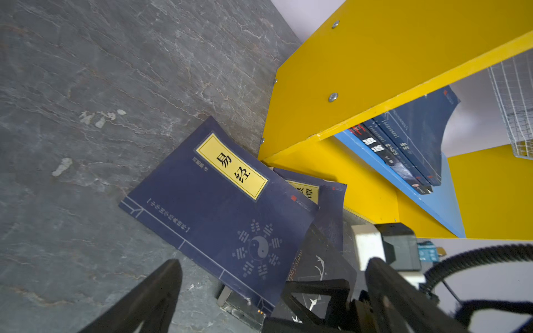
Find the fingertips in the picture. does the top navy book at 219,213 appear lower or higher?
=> Higher.
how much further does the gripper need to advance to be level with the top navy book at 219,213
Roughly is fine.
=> Approx. 0.11m.
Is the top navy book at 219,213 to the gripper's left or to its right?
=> Left.
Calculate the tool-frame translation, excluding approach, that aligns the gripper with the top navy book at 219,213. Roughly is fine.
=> Left 0.06m and down 0.06m.
